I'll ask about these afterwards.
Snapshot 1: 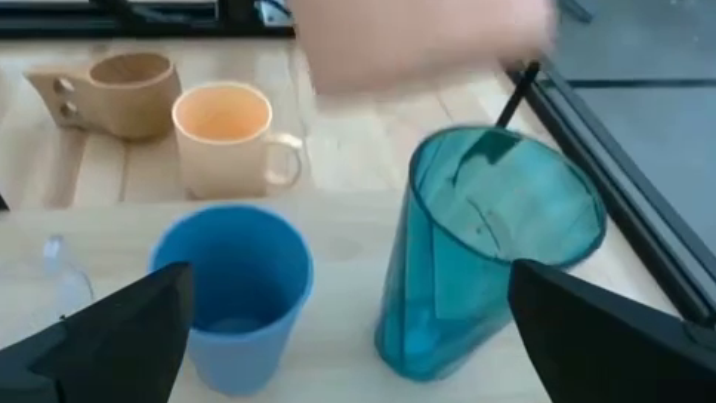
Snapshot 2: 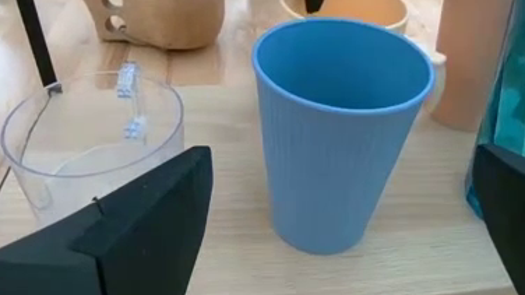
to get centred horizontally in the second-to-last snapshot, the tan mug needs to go right.
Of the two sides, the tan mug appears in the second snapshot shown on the left.
